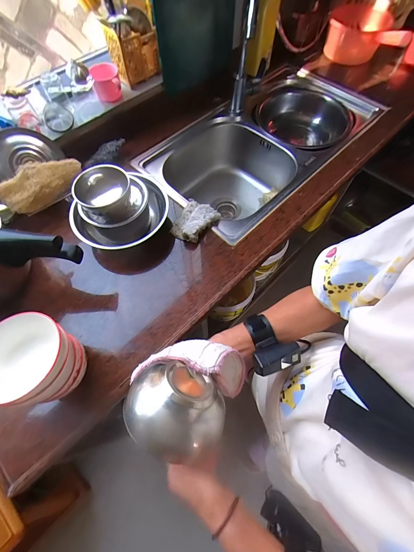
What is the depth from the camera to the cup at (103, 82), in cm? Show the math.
Edges: (101, 62), (112, 103)
Actual size parallel to the image plane ≈ 11.6 cm
Size in pixels = √((112 - 101)² + (103 - 62)²) = 42 px
Focal length ≈ 260 px
Depth = focal length × actual size / size in pixels = 260 × 11.6 / 42 = 71.8 cm
